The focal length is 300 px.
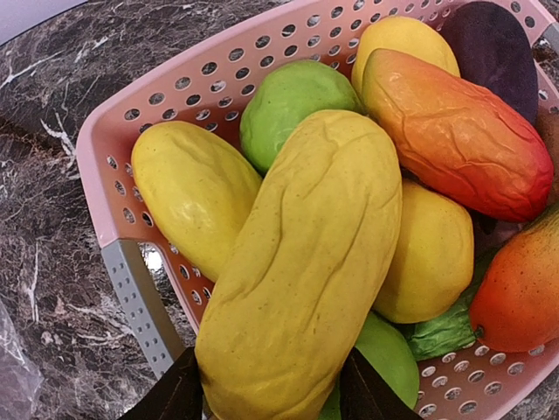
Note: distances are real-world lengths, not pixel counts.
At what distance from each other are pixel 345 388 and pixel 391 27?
0.553 feet

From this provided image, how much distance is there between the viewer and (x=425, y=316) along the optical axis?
114 mm

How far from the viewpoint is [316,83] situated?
124 millimetres

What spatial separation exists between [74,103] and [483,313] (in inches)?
13.16

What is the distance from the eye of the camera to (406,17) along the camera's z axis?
131 millimetres

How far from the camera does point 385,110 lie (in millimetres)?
105

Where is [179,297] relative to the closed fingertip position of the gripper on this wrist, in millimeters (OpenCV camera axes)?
(-44, -10, 42)

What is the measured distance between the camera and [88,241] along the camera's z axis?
0.655ft

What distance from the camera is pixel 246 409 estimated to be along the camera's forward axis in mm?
72

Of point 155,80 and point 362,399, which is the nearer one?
point 362,399

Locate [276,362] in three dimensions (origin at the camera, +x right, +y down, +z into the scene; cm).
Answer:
(0.1, 4.0, 7.3)

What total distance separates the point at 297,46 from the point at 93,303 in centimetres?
22.1

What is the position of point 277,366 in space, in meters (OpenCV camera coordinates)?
(0.002, 0.041, 0.072)

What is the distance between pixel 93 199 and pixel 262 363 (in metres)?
0.10

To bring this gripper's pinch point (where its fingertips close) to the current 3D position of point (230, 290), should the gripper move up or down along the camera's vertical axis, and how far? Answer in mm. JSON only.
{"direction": "up", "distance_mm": 30}

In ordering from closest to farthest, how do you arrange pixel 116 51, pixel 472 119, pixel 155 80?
1. pixel 472 119
2. pixel 155 80
3. pixel 116 51

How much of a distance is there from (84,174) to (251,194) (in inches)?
3.01

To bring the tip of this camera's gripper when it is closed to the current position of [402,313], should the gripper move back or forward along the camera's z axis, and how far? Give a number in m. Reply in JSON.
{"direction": "forward", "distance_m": 0.022}

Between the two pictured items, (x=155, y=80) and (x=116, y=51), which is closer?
(x=155, y=80)

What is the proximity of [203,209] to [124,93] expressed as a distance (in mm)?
68

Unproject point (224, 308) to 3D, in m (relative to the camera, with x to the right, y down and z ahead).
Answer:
(-0.013, 0.027, 0.080)

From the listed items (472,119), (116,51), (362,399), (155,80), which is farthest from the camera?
(116,51)

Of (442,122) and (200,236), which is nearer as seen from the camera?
(442,122)

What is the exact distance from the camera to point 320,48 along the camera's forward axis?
0.15m

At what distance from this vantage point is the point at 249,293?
7.9cm

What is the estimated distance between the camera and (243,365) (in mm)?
73

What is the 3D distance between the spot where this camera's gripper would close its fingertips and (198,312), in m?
0.06
